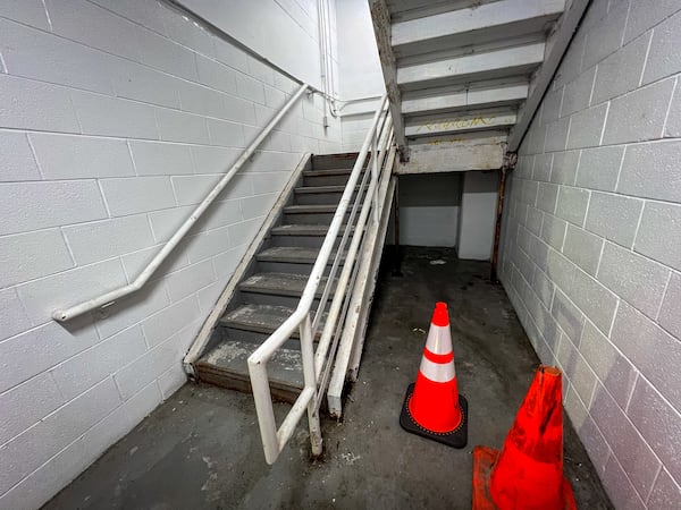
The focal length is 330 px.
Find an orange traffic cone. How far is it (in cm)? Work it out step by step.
Pixel: (437, 390)
Edges: (436, 440), (437, 303)
Apparent size = sqrt((437 - 436)^2 + (440 - 303)^2) = 137 px
True size: about 70.0 cm
Distance from the camera = focal length * true size / apparent size = 330 * 70.0 / 137 = 168.6 cm
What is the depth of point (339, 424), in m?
1.775
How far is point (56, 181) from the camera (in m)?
1.455
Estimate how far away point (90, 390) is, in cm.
161.3
